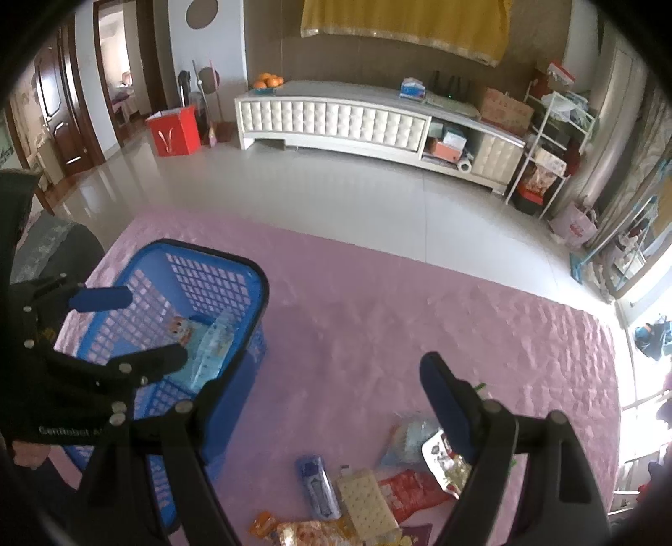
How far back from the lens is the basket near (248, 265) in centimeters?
21.8cm
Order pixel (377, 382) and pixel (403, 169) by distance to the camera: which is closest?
pixel (377, 382)
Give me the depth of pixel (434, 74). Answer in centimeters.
104.5cm
